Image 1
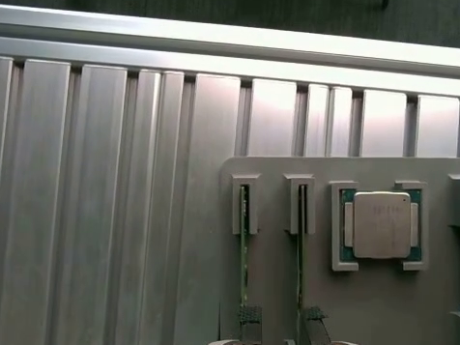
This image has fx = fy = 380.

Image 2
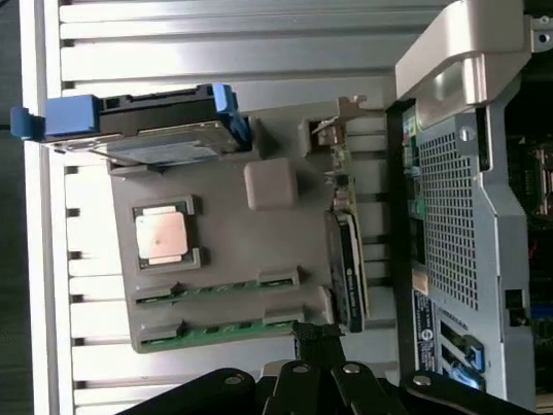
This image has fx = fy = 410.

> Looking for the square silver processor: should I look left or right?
left
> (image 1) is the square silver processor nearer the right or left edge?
right
